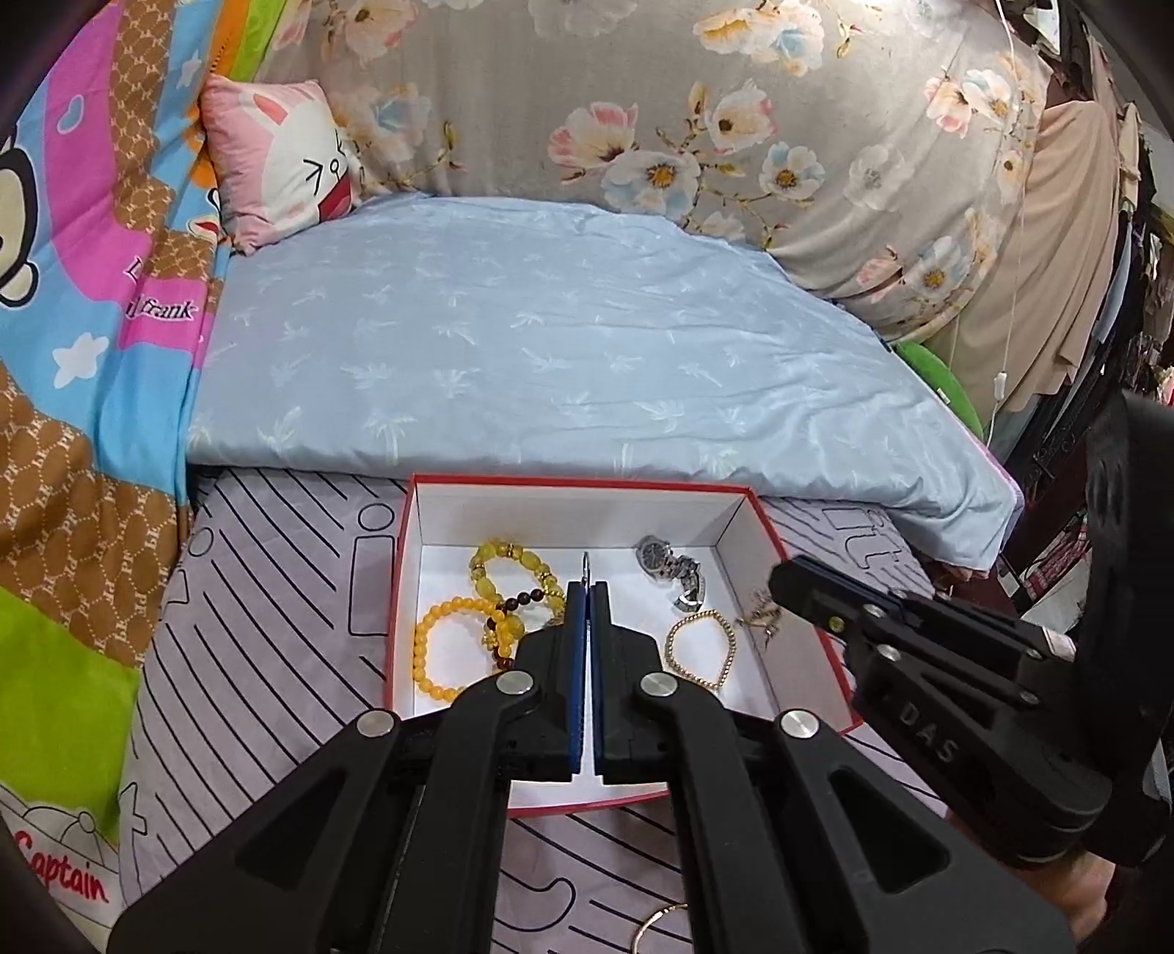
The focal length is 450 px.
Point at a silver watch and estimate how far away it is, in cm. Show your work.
Position in the image: (673, 568)
Opposite edges: (644, 537), (704, 603)
Size in pixels = √((704 - 644)² + (603 - 537)²) = 89 px
True size ≈ 6.3 cm
Depth = focal length × true size / size in pixels = 450 × 6.3 / 89 = 31.9 cm
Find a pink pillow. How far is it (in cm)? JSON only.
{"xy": [282, 157], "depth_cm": 47.6}
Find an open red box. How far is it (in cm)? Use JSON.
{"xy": [756, 517], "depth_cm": 29.8}
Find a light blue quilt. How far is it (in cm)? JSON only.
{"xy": [549, 344], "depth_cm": 45.1}
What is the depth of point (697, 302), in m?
0.68
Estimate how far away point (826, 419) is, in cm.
49.3
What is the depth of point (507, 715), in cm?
7.0
